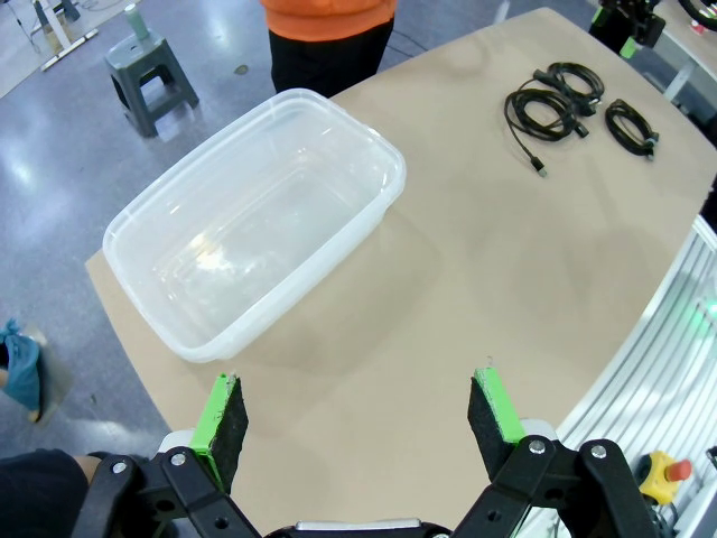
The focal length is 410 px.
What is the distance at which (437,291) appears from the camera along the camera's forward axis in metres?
0.518

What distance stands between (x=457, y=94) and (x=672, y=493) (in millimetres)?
811

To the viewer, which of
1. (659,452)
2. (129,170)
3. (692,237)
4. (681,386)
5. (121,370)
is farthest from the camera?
(129,170)

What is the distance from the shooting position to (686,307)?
67.4cm

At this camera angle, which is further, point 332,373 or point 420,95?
point 420,95

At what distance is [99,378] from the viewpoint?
130.4cm

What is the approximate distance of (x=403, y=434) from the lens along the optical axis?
0.450m

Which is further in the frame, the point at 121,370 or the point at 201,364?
the point at 121,370

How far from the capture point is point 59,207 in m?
1.604

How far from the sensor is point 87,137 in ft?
5.801

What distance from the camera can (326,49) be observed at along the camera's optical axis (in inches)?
30.17

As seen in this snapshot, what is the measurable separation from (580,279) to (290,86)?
738mm

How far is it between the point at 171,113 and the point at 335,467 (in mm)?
1951

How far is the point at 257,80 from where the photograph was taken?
1.874 m

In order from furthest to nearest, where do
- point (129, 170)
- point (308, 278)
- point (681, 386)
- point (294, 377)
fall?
point (129, 170), point (681, 386), point (294, 377), point (308, 278)

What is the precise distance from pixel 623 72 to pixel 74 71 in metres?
2.967

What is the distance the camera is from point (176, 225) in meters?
0.493

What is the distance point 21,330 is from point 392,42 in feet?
7.822

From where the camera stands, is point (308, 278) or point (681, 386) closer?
point (308, 278)

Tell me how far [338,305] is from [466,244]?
194 mm

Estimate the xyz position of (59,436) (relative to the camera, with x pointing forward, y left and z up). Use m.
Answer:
(1.200, 1.160, -0.623)

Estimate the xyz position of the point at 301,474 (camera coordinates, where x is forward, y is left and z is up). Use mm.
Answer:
(429, 63, -228)

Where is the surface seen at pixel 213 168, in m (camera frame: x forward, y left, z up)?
(0.484, 0.182, 0.138)
